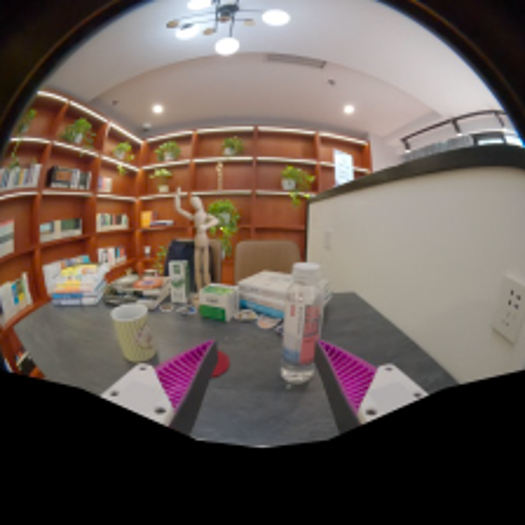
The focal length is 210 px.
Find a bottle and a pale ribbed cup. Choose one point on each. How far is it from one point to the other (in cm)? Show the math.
Bottle: at (303, 305), depth ≈ 27.6 cm
Pale ribbed cup: at (130, 322), depth ≈ 29.8 cm
Gap across the image ≈ 29.9 cm
Depth gap = 29.8 - 27.6 = 2.2 cm
Straight-line distance = √(gap across the image² + depth gap²) = √(29.9² + 2.2²) = 30.0 cm
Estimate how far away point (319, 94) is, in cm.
146.9
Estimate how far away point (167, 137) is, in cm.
200.7
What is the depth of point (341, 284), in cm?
91.5
